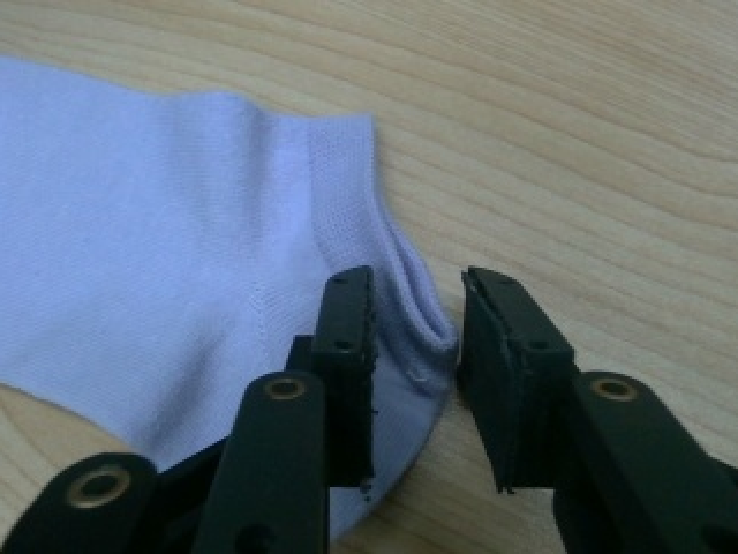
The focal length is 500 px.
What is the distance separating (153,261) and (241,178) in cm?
2.9

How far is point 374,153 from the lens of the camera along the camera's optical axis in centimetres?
12.4

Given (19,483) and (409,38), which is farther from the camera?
(409,38)

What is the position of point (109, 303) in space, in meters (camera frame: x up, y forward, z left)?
(-0.006, 0.117, 0.060)

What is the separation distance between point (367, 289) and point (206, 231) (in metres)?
0.06

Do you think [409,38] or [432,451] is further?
[409,38]

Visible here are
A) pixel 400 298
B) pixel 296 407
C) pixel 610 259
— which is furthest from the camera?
pixel 610 259

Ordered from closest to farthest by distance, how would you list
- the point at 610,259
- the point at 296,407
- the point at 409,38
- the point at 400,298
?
the point at 296,407 → the point at 400,298 → the point at 610,259 → the point at 409,38

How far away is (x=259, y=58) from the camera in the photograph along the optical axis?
0.460 feet

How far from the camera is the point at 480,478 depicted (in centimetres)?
10.1

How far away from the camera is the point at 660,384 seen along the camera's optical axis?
10.5 cm

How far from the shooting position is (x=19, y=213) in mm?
127

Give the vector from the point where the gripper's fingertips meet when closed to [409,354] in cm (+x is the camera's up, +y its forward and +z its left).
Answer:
(-0.8, -2.0, 0.3)

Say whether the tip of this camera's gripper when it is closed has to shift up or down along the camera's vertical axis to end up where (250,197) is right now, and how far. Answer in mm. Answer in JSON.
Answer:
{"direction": "up", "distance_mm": 26}

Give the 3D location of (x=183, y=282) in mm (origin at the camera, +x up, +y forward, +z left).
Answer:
(-1, 118, 44)

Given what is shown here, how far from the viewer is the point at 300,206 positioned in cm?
12.0

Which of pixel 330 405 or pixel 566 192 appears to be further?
pixel 566 192

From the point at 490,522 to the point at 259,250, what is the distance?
0.08m

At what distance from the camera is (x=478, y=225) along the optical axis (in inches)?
4.71

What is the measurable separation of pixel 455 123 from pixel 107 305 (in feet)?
0.32

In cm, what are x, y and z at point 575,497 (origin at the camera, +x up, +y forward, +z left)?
(-3.0, 6.8, -2.8)

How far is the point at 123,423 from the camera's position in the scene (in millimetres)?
106

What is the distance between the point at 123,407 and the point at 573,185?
115mm

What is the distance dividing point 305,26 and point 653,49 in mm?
96

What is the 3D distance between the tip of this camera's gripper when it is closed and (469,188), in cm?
3.4

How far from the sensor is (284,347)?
9.3cm

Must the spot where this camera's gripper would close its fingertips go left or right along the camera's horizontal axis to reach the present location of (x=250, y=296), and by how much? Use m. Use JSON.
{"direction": "left", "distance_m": 0.034}
